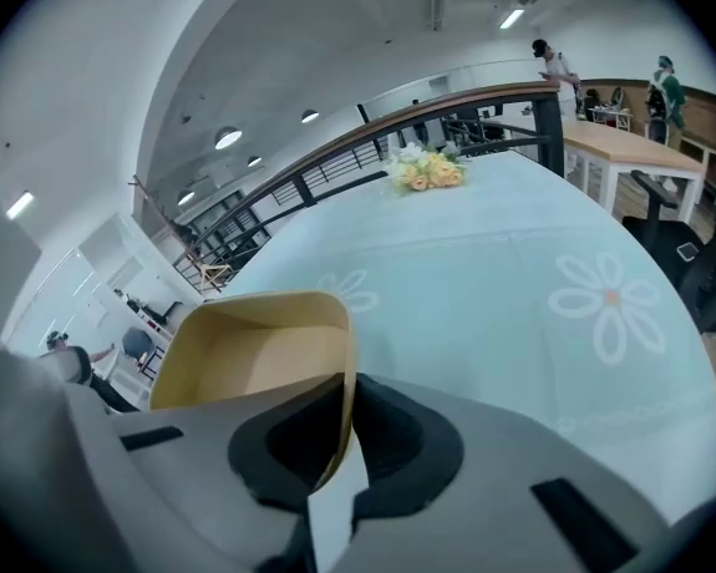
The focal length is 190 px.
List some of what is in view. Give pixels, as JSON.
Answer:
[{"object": "container", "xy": [262, 354]}]

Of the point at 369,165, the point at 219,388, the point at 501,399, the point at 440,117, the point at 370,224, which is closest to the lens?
the point at 501,399

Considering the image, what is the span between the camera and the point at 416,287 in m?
0.242

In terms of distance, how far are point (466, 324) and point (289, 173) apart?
1.098m

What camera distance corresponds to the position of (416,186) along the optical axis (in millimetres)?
451

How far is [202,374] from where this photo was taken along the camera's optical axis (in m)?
0.148

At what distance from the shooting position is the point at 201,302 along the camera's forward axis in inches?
115.35

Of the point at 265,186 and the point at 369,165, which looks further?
the point at 369,165

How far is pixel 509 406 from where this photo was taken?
0.363 feet

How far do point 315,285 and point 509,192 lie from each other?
43.9 centimetres

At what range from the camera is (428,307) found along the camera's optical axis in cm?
21.2

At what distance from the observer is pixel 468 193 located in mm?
362

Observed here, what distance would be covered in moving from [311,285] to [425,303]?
0.213 metres

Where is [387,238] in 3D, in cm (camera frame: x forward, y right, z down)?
(35.8, 5.9, -9.3)

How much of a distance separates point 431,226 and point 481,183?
0.214 meters

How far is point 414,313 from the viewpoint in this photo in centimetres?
21.5

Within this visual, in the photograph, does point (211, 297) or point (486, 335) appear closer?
point (486, 335)

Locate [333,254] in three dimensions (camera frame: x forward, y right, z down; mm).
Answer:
(403, -54, -69)
